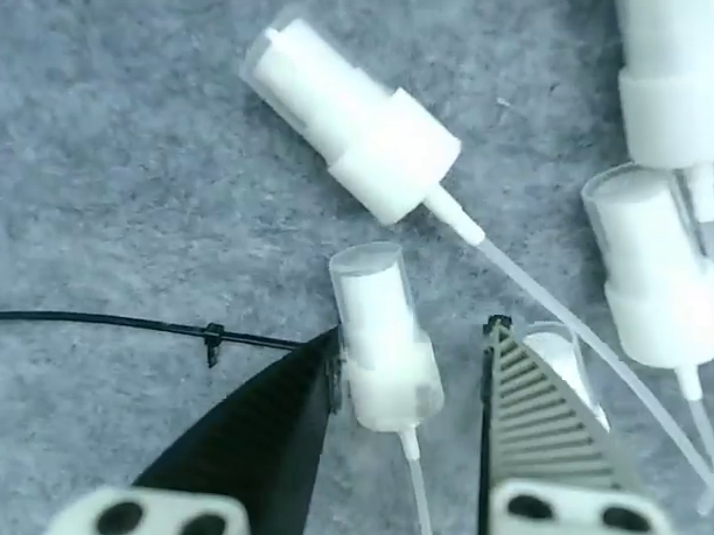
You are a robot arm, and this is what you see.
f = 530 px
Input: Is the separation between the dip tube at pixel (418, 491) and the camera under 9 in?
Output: yes
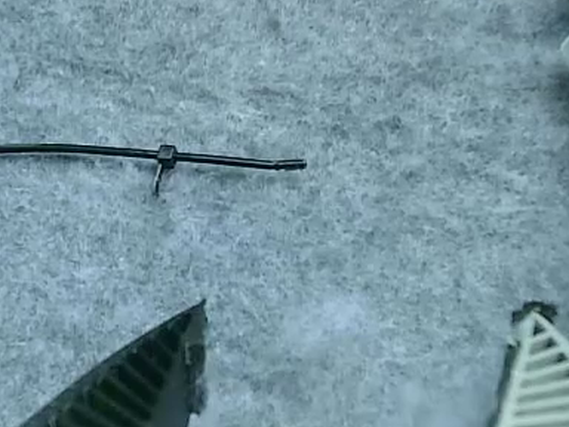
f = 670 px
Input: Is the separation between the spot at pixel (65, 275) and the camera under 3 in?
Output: no
